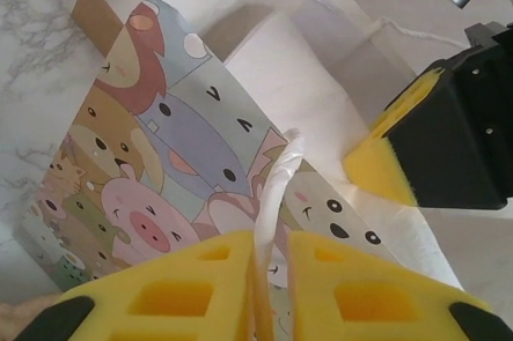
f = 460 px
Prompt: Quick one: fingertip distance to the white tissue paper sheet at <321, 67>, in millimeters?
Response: Roughly 173 mm

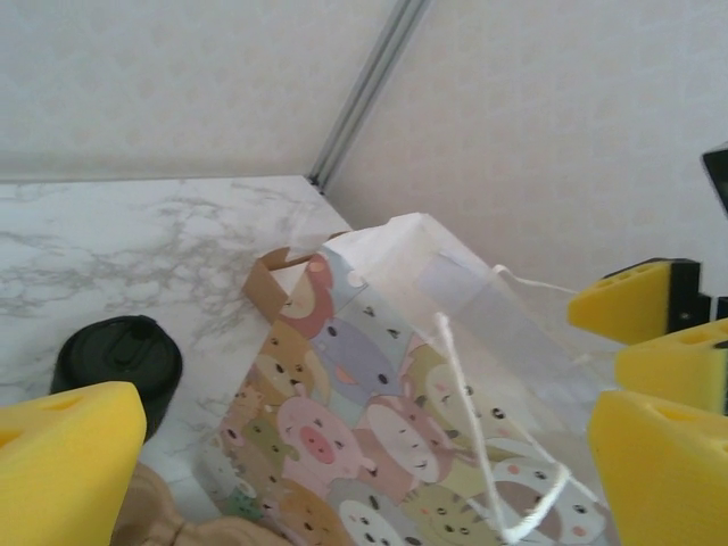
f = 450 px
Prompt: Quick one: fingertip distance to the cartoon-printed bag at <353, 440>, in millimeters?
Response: Roughly 170 mm

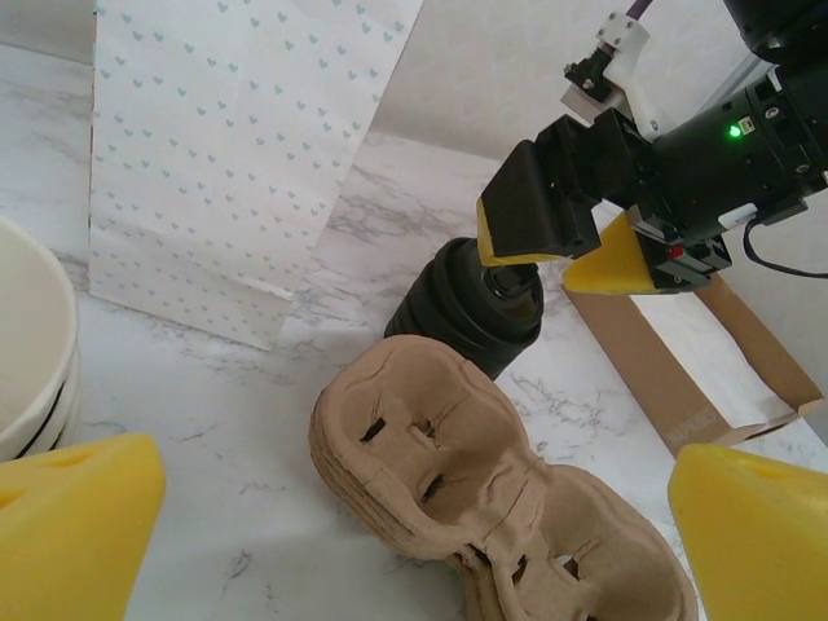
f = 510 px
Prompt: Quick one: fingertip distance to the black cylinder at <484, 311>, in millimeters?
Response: Roughly 224 mm

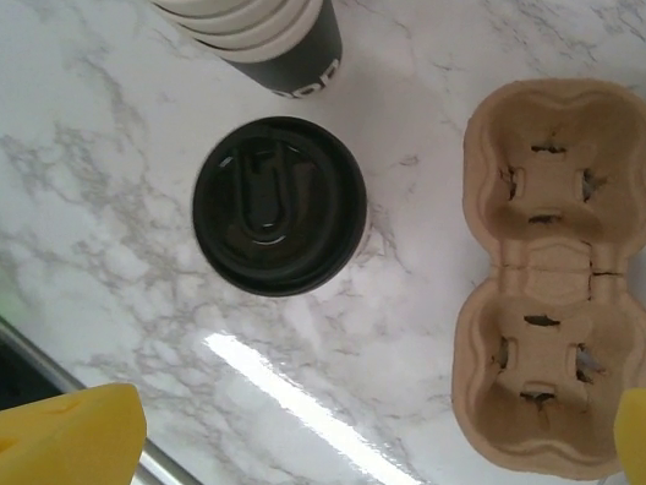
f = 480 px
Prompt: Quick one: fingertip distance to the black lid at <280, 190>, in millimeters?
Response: Roughly 146 mm

